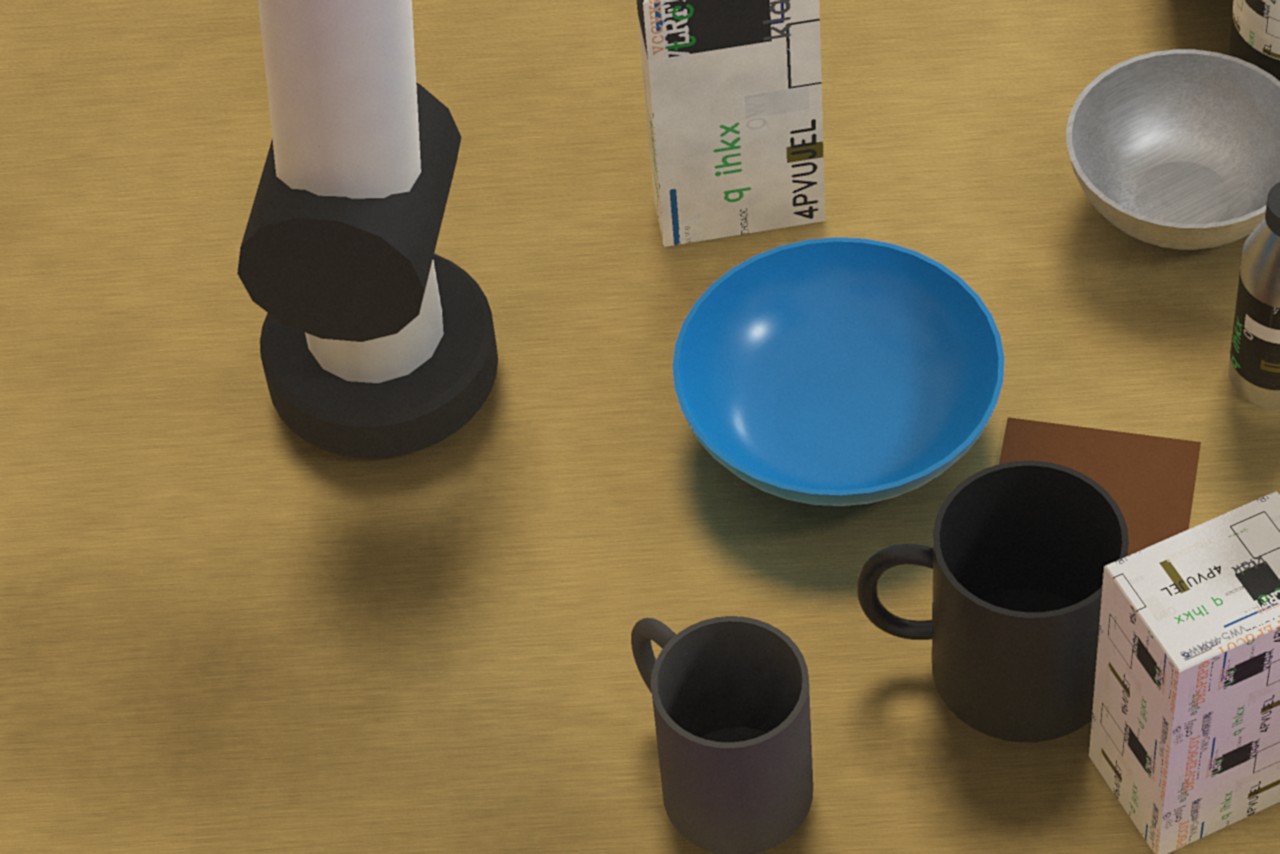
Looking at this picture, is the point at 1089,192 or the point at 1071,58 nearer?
the point at 1089,192

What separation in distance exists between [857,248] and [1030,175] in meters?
0.138

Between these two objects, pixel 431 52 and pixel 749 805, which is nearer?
pixel 749 805

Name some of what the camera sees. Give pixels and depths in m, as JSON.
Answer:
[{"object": "mug", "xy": [729, 704], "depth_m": 1.633}]

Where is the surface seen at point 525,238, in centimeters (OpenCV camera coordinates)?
(-6.4, -10.5, 186.0)

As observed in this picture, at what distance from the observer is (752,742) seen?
1535 mm

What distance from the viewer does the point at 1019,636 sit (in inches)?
61.70

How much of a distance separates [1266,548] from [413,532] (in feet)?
1.519

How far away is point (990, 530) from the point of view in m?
1.645

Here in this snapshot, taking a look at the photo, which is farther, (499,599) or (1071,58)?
(1071,58)

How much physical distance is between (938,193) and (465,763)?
17.38 inches

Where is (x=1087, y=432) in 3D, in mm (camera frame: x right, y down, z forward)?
(234, 3, 1750)

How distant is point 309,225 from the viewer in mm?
1639

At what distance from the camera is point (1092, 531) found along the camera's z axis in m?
1.624

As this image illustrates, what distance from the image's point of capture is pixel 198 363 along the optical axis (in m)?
1.819

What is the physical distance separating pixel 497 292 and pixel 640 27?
17.9cm

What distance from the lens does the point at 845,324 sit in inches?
70.67

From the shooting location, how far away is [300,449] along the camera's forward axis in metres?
1.778
